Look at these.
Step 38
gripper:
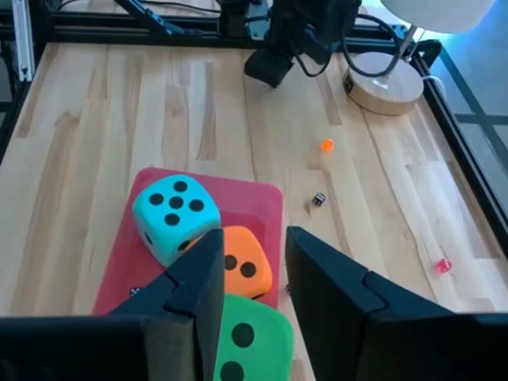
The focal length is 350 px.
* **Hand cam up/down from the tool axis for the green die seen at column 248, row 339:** down
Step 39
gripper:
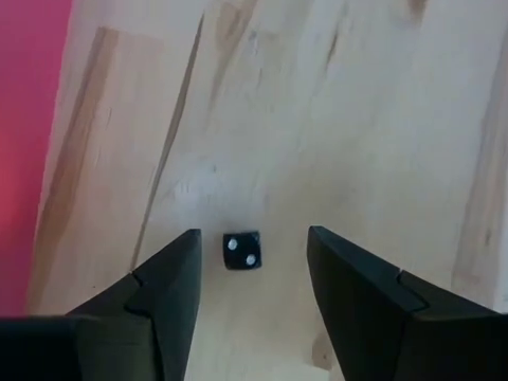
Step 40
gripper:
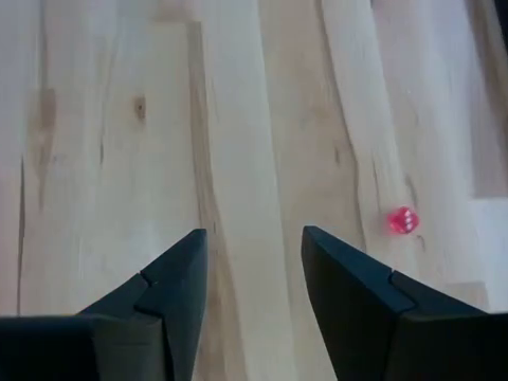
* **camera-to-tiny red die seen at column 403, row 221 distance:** 23 cm
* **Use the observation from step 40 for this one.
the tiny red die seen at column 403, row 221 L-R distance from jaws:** right: 10 cm
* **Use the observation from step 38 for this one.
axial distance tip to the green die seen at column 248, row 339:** 10 cm
